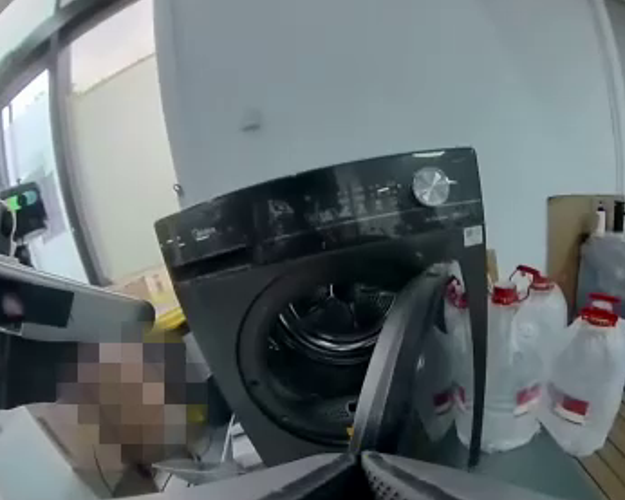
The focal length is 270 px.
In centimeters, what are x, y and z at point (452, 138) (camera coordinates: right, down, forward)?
(61.7, -54.2, 116.0)

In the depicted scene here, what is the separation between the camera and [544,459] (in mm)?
488

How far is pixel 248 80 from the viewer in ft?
3.934

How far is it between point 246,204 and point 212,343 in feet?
0.958

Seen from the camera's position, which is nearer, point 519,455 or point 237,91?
point 519,455

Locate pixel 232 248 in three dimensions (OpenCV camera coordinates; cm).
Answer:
(-14.3, -0.6, 49.5)

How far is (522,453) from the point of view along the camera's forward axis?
536 mm

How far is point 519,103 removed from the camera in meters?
1.104

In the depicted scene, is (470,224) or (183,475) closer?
(470,224)

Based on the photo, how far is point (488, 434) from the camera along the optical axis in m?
0.584

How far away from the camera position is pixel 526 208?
1161 mm

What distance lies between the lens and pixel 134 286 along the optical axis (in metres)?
1.444

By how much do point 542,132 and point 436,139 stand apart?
608 millimetres

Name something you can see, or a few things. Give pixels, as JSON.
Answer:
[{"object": "door", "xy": [400, 358]}]

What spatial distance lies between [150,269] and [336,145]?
1.400m

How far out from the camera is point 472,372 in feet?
1.709

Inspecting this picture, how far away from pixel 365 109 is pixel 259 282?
3.334 feet
